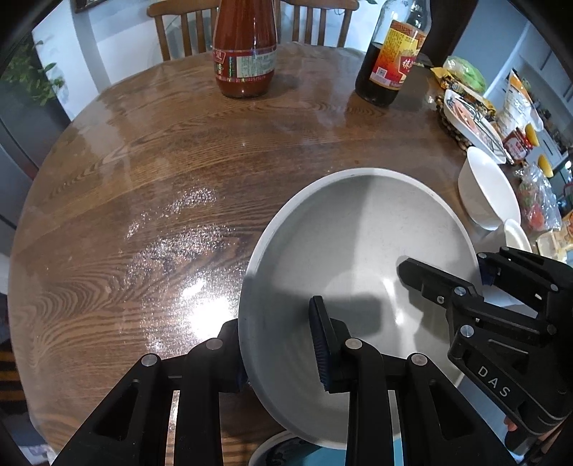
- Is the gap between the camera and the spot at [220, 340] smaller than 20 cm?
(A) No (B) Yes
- B
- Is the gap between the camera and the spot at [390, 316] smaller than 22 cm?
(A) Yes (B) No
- A
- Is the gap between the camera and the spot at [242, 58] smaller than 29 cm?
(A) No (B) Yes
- B
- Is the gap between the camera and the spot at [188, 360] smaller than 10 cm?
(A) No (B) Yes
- B
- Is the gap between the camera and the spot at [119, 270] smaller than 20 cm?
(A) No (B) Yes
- B
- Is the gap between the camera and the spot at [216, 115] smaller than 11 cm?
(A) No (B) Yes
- A
